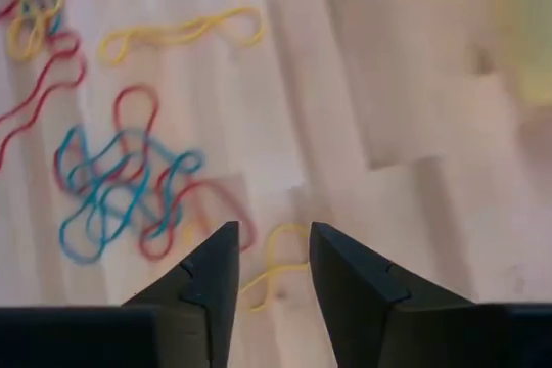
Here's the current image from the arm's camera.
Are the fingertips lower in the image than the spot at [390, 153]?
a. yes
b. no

a. yes

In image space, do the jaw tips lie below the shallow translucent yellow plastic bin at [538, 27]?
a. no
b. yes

b. yes

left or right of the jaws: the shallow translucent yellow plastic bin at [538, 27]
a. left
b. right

b. right

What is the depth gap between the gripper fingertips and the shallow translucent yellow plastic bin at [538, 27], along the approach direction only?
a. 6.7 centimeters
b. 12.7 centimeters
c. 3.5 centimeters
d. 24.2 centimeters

b. 12.7 centimeters

